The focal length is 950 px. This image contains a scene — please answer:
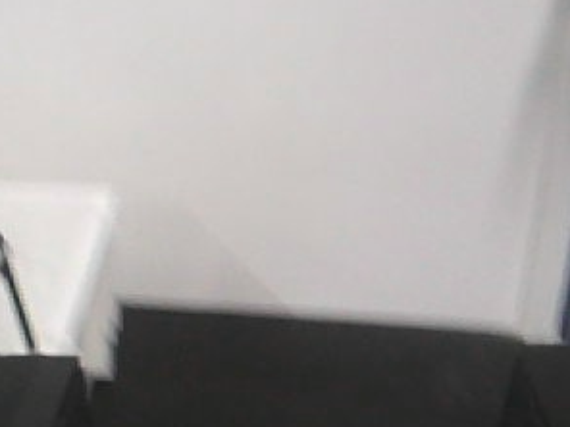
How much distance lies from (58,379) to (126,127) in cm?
56.4

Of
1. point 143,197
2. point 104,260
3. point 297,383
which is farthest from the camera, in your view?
point 143,197

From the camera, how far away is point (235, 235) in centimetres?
69.3

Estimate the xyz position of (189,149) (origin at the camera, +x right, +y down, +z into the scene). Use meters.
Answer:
(-0.067, -0.045, 0.666)

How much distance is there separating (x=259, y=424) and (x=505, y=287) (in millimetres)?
225

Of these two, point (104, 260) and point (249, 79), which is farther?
point (249, 79)

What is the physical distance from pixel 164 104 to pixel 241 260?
13.0cm

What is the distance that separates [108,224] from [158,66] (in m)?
0.122

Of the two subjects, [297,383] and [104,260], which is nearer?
[104,260]

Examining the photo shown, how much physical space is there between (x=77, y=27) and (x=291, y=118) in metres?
0.156

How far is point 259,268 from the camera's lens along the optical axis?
704 millimetres

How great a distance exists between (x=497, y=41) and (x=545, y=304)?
0.653ft

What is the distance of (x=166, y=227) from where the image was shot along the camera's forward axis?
27.20 inches

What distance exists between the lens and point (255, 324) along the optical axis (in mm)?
698

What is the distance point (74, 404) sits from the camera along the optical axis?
10.6 centimetres

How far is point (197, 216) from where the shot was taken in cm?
68.7

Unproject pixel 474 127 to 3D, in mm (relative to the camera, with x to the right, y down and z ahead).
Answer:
(131, -59, 658)

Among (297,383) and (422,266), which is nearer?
(297,383)

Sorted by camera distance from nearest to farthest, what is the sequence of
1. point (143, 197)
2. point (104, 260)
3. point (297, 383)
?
point (104, 260) → point (297, 383) → point (143, 197)

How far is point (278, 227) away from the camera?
69.0 cm

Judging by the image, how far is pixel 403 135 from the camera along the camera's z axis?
2.168 ft

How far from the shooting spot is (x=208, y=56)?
25.14 inches

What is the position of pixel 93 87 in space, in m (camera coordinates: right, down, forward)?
(-0.131, -0.086, 0.648)
